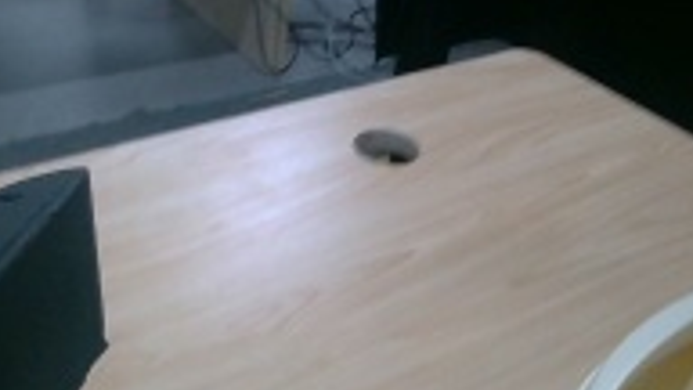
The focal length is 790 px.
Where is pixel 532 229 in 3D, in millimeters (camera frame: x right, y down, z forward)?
(122, 22, 518)

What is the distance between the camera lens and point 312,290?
0.445 meters

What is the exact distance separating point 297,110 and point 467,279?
8.30 inches

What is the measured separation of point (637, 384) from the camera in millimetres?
217

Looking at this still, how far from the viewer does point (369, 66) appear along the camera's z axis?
1.961 metres

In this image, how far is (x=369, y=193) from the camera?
530 millimetres

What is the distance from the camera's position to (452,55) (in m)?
1.795

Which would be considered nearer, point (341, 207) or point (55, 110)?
point (341, 207)

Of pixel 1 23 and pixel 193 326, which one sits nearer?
pixel 193 326

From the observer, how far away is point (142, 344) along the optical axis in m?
0.397

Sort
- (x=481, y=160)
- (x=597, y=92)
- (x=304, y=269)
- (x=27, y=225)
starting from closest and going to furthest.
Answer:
1. (x=27, y=225)
2. (x=304, y=269)
3. (x=481, y=160)
4. (x=597, y=92)

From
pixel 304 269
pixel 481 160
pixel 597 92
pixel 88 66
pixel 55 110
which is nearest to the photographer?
pixel 304 269

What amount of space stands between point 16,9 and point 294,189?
5.714ft

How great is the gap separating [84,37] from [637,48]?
126.8 cm

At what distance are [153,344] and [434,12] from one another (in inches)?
51.69

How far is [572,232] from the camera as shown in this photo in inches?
20.55

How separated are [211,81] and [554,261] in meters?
1.406

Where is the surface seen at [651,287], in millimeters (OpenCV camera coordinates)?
(188, 56, 488)

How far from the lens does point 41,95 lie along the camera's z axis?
1655 mm

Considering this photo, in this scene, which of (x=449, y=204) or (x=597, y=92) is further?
(x=597, y=92)

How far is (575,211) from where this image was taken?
0.543m

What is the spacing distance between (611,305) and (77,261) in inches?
16.89

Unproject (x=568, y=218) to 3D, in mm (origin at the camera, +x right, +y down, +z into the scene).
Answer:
(150, 16, 534)
